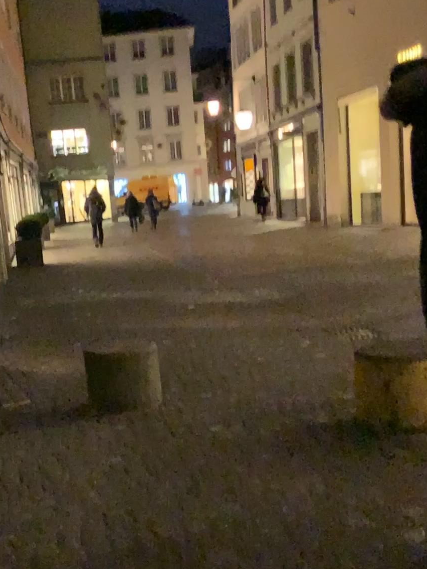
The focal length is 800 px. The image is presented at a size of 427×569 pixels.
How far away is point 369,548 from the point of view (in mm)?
2756

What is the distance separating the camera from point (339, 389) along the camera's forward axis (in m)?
4.85

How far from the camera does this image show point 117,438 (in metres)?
4.29

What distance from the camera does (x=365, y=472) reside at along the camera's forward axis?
11.5ft

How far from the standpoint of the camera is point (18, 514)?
3.30 m

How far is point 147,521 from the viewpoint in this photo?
312 centimetres
